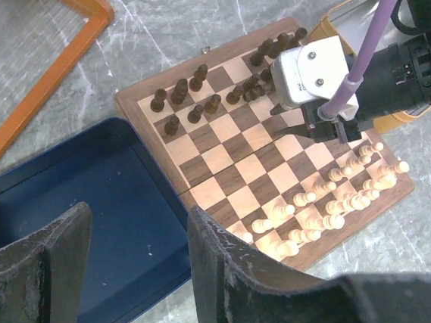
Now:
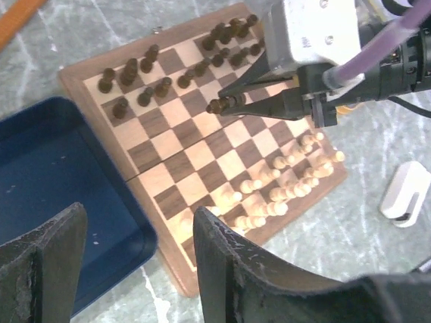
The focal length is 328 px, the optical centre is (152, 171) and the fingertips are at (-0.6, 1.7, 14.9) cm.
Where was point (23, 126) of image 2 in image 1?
[83, 146]
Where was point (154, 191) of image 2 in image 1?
[206, 204]
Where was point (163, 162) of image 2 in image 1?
[214, 176]
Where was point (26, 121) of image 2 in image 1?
[86, 141]
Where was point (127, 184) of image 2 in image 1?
[179, 198]
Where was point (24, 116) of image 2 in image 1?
[84, 137]
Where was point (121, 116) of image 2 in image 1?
[173, 133]
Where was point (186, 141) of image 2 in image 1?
[236, 155]
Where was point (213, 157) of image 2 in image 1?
[264, 171]
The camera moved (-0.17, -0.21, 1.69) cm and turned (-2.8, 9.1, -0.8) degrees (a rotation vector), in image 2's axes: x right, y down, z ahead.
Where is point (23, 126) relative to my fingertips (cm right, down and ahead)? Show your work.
Same point in image 1: (83, 146)
Lens distortion: small
With the camera's turn undone = (83, 146) rotated by (2.8, -9.1, 0.8) degrees = (26, 127)
Disparity in x = 26 - 23 = 3 px, too small to triangulate
Estimated depth: about 34.3 cm
Right of the camera = (x - centre x) * depth / focal length = (23 - 152) * 34.3 / 328 = -13.5 cm
Down from the camera = (y - centre y) * depth / focal length = (126 - 171) * 34.3 / 328 = -4.7 cm
From the fingertips = (right, down, depth) - fingertips = (-13.5, -4.7, 34.3) - (-0.6, 1.7, 14.9) = (-12.9, -6.4, 19.4) cm
If I closed now, would that point be between the fingertips? no
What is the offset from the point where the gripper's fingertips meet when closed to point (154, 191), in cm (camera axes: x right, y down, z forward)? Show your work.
Same point in image 1: (206, 204)
Lens distortion: small
With the camera's turn undone = (206, 204) rotated by (2.8, -9.1, 0.8) degrees = (153, 188)
Disparity in y = 188 - 191 = -3 px, too small to triangulate
Estimated depth: about 36.2 cm
Right of the camera = (x - centre x) * depth / focal length = (154 - 152) * 36.2 / 328 = 0.2 cm
Down from the camera = (y - centre y) * depth / focal length = (191 - 171) * 36.2 / 328 = 2.2 cm
From the fingertips = (right, down, depth) - fingertips = (0.2, 2.2, 36.2) - (-0.6, 1.7, 14.9) = (0.8, 0.5, 21.3) cm
If I closed now, would that point be between the fingertips? no
